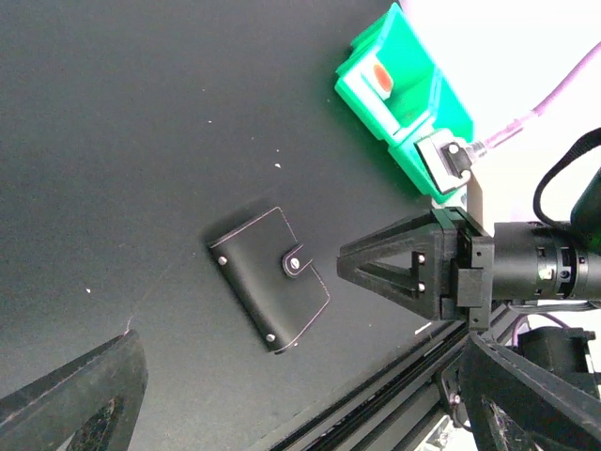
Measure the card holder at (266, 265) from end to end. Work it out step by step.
True span ~ 10.6 cm
Opposite edges: (243, 225), (306, 330)
Span in the image = sqrt((306 - 243)**2 + (330 - 225)**2) = 122 px
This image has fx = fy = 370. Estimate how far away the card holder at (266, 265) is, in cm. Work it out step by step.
Distance from the camera = focal length * true span / span in the image = 370 * 10.6 / 122 = 32.1 cm
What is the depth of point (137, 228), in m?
0.259
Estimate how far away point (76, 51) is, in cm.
26.4
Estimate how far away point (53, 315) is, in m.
0.211
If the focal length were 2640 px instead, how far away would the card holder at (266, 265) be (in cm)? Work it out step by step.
Distance from the camera = focal length * true span / span in the image = 2640 * 10.6 / 122 = 229.4 cm
